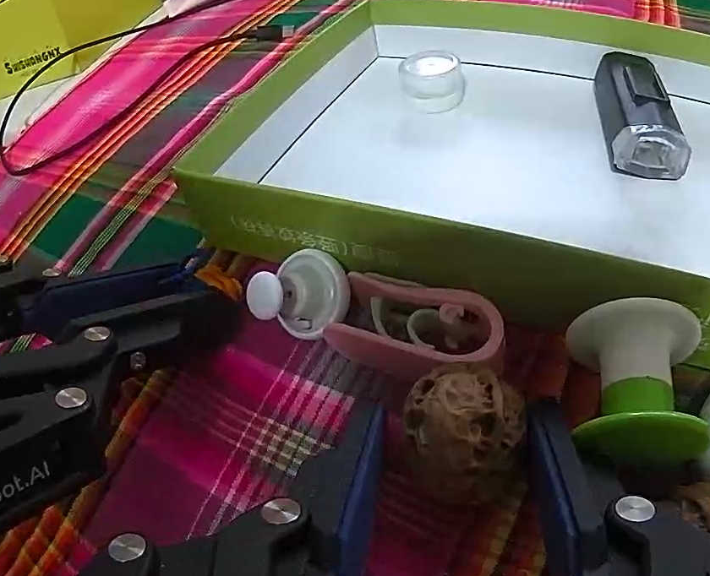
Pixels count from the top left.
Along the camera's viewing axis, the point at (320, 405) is 14.0 centimeters out.
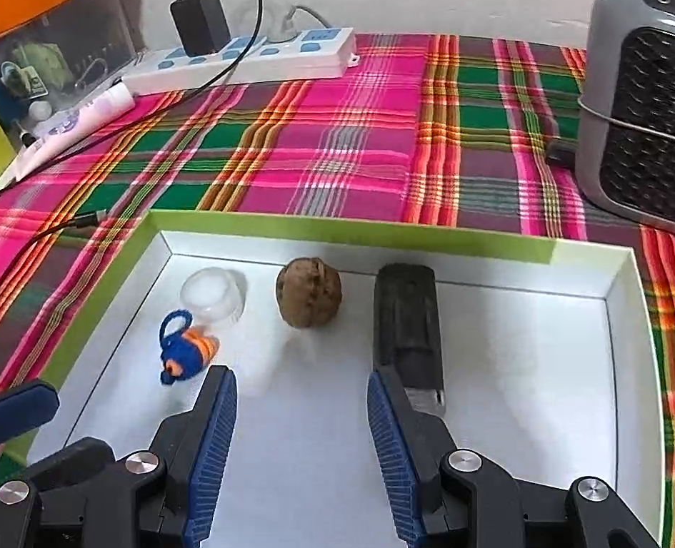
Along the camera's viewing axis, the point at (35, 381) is 13.1 centimeters out.
